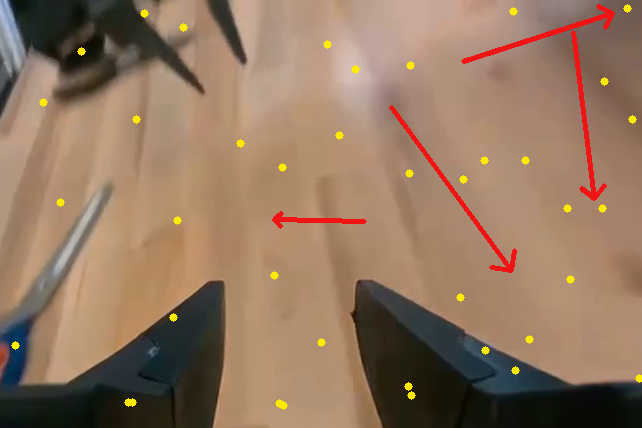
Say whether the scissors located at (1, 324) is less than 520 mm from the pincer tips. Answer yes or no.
yes
